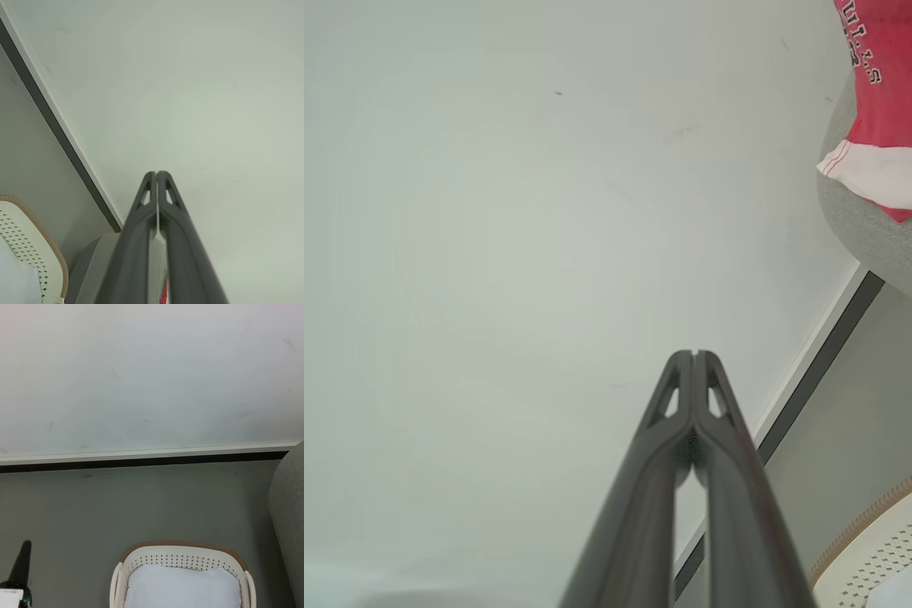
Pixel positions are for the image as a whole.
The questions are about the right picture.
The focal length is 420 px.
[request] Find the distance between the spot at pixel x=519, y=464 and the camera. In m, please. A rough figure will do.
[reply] The depth is 0.81 m.
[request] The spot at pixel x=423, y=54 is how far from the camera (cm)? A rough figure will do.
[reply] I'd estimate 58 cm.
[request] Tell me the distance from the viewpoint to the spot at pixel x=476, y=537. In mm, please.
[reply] It's roughly 884 mm from the lens.
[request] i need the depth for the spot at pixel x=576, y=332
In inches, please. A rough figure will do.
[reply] Somewhere near 28 in.
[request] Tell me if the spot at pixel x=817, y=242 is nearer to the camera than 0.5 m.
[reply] Nope.
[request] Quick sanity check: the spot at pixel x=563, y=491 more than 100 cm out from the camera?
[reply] Nope.
